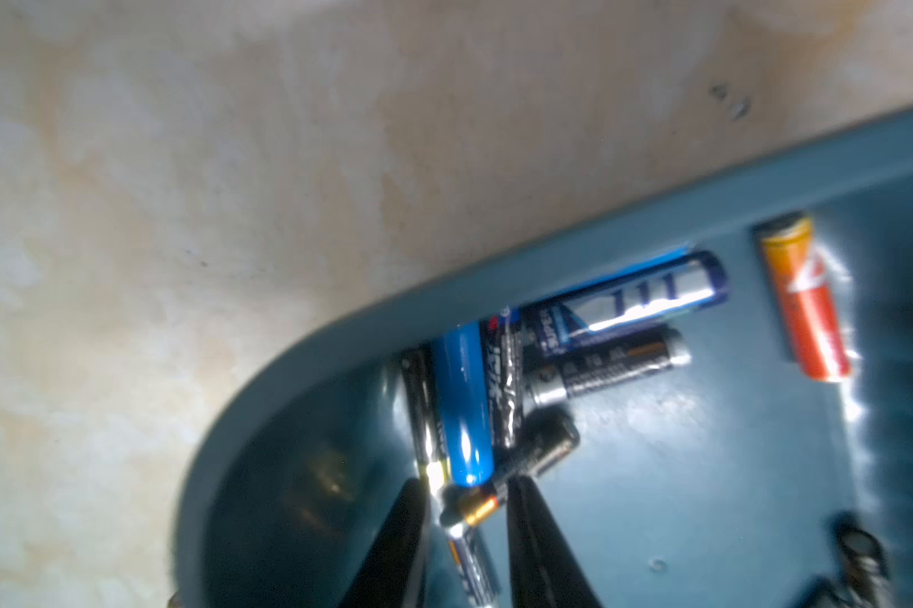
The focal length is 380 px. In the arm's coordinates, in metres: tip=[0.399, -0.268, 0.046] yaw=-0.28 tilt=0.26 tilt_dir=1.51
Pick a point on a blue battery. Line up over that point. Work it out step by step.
Blue battery: at (464, 403)
Going straight down, the gripper lands at: (479, 470)
Offset right in the image ≈ -0.004 m
Offset up in the image ≈ 0.019 m
Image right, in the arm's axes = (cos(yaw), sin(yaw)) = (cos(-0.28), sin(-0.28)) = (0.961, -0.276)
Image up, in the arm's axes = (-sin(yaw), cos(yaw)) = (0.276, 0.961)
Move = offset right · image right + offset up · image up = -0.004 · (0.961, -0.276) + 0.019 · (0.276, 0.961) = (0.001, 0.019) m
New position = tip + move = (0.399, -0.268) + (0.001, 0.019) = (0.400, -0.249) m
Distance to move = √(0.001² + 0.019²) = 0.019 m
Lined up already (within 0.02 m)? 0.019 < 0.02, so yes
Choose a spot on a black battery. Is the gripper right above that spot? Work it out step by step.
Black battery: at (540, 451)
Going straight down, the gripper lands at: (479, 470)
Offset right in the image ≈ 0.018 m
Offset up in the image ≈ 0.000 m
Image right, in the arm's axes = (cos(yaw), sin(yaw)) = (cos(-0.28), sin(-0.28)) = (0.961, -0.276)
Image up, in the arm's axes = (-sin(yaw), cos(yaw)) = (0.276, 0.961)
Move = offset right · image right + offset up · image up = 0.018 · (0.961, -0.276) + 0.000 · (0.276, 0.961) = (0.017, -0.005) m
New position = tip + move = (0.399, -0.268) + (0.017, -0.005) = (0.416, -0.273) m
Distance to move = √(0.017² + (-0.005)²) = 0.018 m
Lined up (within 0.02 m)? 0.018 < 0.02, so yes
